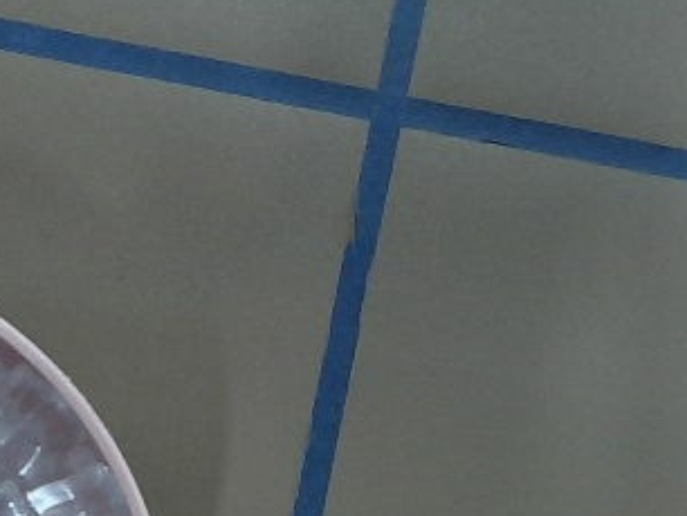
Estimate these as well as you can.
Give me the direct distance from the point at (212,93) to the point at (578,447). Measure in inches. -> 6.5
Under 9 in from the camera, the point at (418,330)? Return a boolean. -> False
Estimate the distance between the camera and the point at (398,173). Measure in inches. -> 13.5
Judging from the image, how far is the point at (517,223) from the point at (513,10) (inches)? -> 2.7
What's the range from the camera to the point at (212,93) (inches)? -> 13.4
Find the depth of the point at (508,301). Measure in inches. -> 13.5
